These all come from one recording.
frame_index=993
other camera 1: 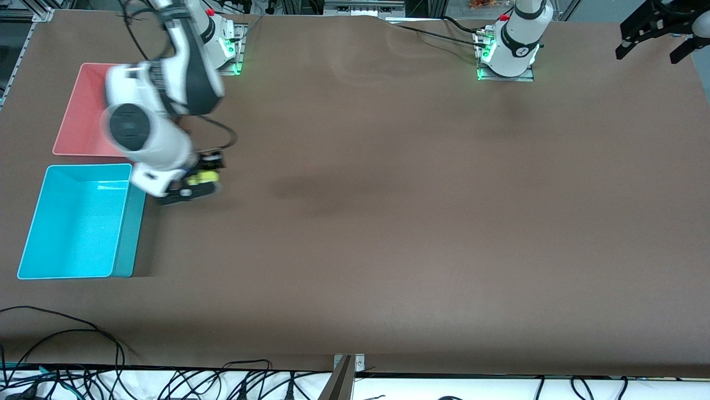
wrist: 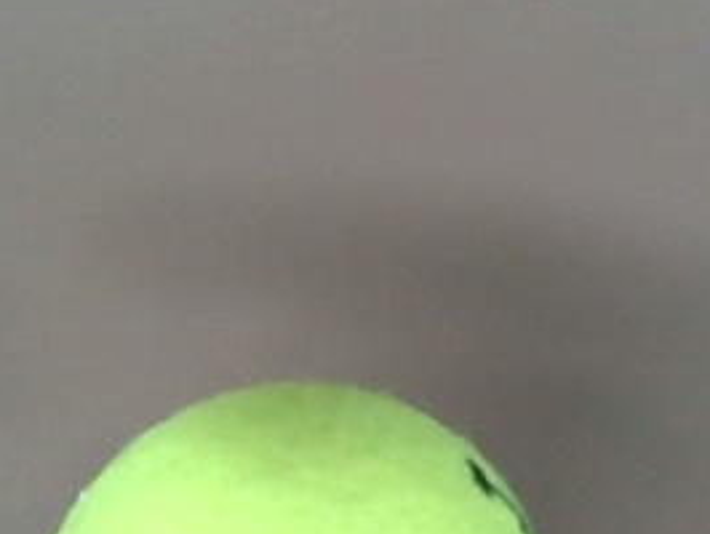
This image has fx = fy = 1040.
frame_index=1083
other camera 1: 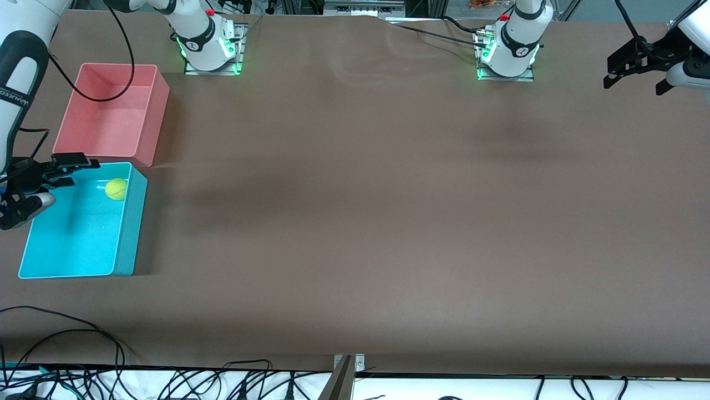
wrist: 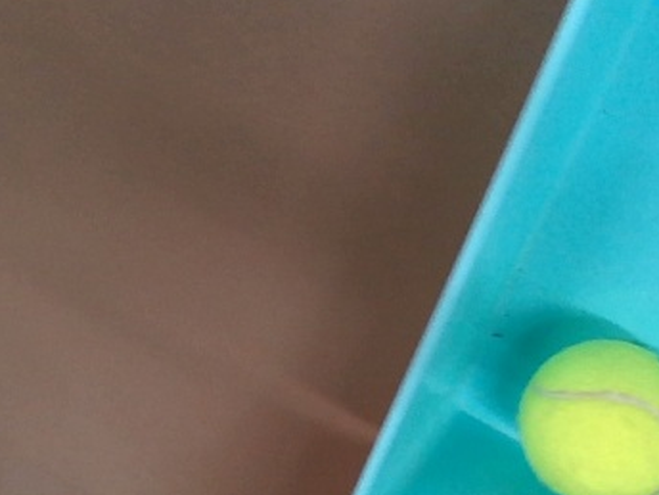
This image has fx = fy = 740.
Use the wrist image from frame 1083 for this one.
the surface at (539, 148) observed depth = 24.7 cm
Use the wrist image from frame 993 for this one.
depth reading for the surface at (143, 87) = 31.3 cm
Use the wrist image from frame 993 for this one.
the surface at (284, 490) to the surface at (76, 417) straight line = 24.3 cm
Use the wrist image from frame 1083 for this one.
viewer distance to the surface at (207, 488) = 45.1 cm
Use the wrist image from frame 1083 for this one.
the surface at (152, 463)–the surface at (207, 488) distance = 4.1 cm
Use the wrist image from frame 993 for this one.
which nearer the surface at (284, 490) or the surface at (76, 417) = The surface at (284, 490)
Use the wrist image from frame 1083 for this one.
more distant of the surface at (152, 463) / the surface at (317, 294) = The surface at (152, 463)
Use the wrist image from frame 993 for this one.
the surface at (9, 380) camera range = 34.0 cm
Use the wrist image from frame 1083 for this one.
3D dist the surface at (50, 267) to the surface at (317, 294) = 17.3 cm
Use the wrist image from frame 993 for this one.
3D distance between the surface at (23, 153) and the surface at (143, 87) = 4.2 cm
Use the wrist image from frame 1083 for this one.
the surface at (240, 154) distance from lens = 37.3 cm
